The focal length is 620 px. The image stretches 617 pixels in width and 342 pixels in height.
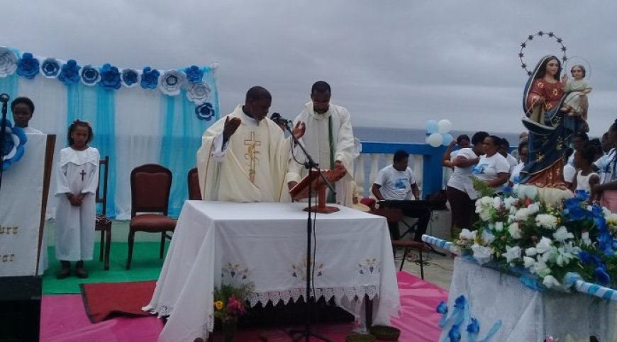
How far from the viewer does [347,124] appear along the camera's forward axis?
6.26 meters

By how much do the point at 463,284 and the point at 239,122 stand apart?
218 centimetres

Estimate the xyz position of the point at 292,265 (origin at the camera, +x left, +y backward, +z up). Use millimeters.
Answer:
(120, -4660, -716)

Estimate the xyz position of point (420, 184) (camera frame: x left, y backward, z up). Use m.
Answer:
(-1.81, -10.03, -0.22)

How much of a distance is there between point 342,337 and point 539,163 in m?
2.11

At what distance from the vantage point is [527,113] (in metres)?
4.94

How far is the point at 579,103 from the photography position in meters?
4.81

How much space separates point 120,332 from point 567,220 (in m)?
3.45

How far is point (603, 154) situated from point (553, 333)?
543 centimetres

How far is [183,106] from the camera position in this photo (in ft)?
30.2

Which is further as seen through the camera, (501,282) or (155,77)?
(155,77)

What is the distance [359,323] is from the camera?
5258 millimetres

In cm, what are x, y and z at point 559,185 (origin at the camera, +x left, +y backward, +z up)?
(-195, -480, -12)

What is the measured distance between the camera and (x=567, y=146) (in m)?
4.88

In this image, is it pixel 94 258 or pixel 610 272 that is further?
pixel 94 258

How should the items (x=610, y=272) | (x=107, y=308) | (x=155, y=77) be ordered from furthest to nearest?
(x=155, y=77), (x=107, y=308), (x=610, y=272)

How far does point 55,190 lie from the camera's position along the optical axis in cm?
817

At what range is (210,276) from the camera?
4273 mm

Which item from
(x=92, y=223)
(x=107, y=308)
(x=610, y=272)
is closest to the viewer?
(x=610, y=272)

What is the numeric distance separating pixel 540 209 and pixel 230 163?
9.14 feet

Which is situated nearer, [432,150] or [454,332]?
[454,332]

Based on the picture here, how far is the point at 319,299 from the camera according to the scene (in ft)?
17.5

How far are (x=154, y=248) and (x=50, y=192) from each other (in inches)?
63.2
